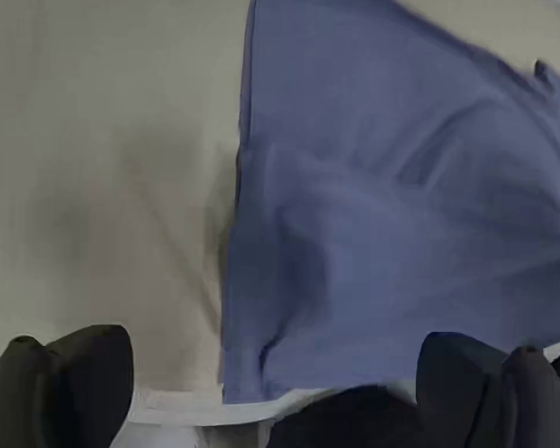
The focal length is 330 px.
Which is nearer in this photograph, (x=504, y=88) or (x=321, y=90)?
(x=321, y=90)

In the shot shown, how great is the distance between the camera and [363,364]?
21.9cm

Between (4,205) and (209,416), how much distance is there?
18.7 centimetres

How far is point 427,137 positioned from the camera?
10.56 inches

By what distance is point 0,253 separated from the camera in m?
0.155

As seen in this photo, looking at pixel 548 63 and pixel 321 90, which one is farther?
pixel 548 63

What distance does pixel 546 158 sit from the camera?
1.096 ft

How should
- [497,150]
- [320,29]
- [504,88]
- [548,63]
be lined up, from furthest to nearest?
[548,63] > [504,88] > [497,150] > [320,29]

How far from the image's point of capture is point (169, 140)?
201mm

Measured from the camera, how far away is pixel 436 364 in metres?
0.091

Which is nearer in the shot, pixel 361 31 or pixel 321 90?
pixel 321 90

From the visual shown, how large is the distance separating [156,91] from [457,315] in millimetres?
289

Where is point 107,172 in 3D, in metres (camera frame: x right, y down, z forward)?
(-0.107, -0.030, 0.185)

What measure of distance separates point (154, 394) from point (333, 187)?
177 mm

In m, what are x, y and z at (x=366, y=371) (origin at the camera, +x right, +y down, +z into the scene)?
(0.062, 0.107, 0.220)

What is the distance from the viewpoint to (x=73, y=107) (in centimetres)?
18.6

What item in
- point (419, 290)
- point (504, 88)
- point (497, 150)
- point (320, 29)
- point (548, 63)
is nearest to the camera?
point (419, 290)

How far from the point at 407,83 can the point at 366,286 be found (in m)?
0.196

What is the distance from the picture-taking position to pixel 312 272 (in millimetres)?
207

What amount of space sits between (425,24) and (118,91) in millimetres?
350

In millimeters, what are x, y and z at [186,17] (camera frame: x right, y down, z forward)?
(-77, -167, 227)

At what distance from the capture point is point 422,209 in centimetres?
24.7

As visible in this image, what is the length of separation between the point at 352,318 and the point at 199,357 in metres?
0.100
